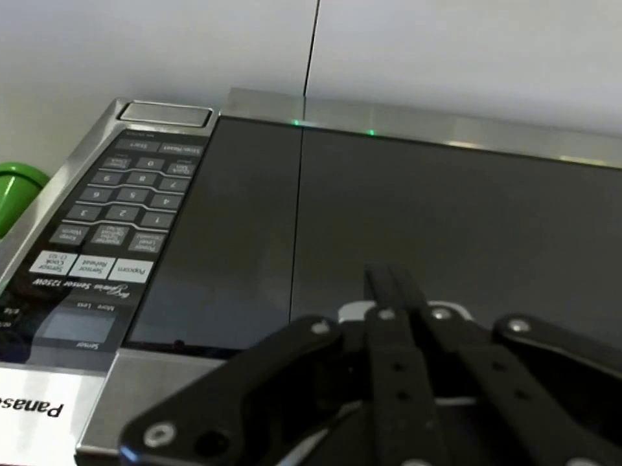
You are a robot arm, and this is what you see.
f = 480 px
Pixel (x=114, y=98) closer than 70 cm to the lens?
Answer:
Yes.
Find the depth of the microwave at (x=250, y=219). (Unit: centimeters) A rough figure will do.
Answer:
Roughly 27 cm.
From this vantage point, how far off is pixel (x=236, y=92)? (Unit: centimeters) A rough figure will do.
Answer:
Roughly 38 cm.
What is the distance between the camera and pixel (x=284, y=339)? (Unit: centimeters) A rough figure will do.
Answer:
Roughly 11 cm.
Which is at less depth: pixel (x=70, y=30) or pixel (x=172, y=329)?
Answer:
Pixel (x=172, y=329).
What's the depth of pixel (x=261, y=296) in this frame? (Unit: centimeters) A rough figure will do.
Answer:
Roughly 23 cm.
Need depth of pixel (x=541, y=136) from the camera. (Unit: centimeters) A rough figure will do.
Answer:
Roughly 37 cm.
